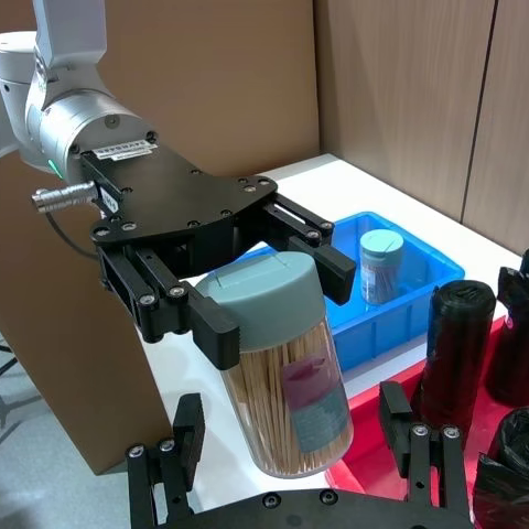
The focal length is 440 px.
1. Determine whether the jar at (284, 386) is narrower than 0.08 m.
Yes
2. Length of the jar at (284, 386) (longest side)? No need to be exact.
Approx. 0.09 m
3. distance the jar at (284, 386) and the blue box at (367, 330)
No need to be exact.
Approx. 0.29 m
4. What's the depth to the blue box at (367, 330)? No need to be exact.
Approx. 0.43 m
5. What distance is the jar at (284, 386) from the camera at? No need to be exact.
Approx. 0.16 m
